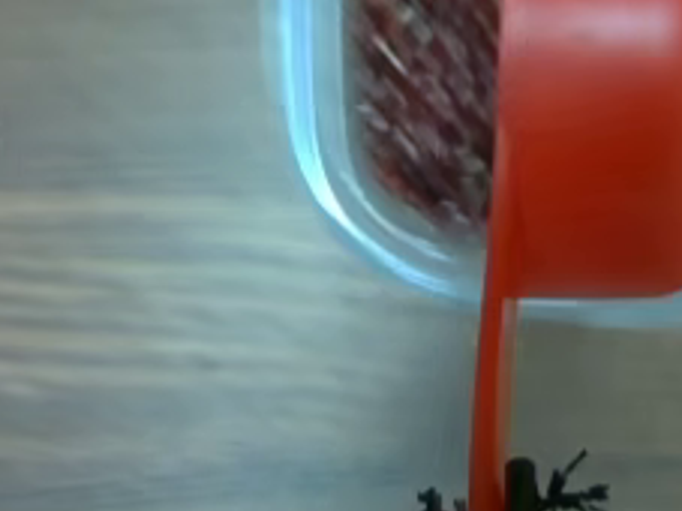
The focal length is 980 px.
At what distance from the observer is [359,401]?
27.5 cm

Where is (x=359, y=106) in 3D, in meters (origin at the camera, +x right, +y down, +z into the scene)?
(0.005, -0.033, 0.220)

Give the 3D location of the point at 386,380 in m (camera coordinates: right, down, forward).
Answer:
(0.014, 0.034, 0.274)

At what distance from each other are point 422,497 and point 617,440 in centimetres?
5.6

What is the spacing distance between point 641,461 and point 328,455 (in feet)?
0.285

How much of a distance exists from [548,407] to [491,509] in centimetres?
18.6

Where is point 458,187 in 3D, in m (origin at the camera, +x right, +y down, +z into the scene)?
(0.028, -0.016, 0.227)

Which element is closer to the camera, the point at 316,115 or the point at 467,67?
the point at 316,115

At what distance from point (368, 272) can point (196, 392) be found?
58 mm

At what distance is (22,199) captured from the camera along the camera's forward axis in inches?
11.14

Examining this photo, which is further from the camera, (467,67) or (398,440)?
(398,440)

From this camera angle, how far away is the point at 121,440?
286 millimetres

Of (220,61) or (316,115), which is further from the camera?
(220,61)

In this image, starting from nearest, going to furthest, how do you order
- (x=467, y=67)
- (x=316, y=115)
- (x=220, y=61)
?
(x=316, y=115) → (x=467, y=67) → (x=220, y=61)

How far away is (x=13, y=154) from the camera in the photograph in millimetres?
282

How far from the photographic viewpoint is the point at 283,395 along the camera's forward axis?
0.278 m

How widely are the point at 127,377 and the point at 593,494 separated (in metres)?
0.132

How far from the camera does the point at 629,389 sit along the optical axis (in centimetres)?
26.4

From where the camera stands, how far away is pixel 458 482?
274mm

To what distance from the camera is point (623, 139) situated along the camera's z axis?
0.098 meters

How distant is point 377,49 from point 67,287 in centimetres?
11.5

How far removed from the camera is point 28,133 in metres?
0.281

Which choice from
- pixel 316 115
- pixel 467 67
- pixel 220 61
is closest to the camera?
pixel 316 115
